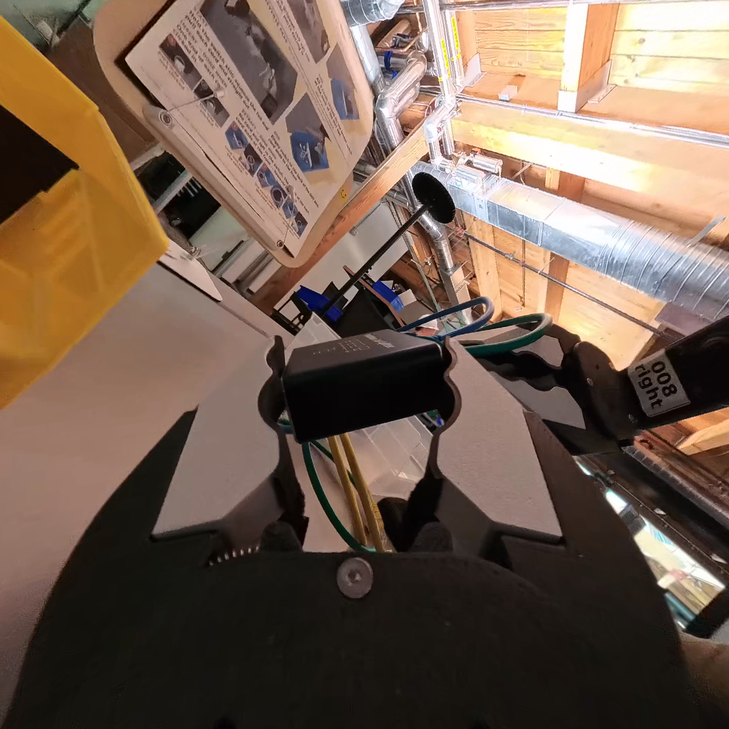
How much distance separates the camera from pixel 382,33?
Answer:
~330 cm
What distance separates pixel 49,453 from the camera?
Answer:
~13 cm
Check which of pixel 698,528 and pixel 413,38 is farther from the camera.
Answer:
pixel 698,528
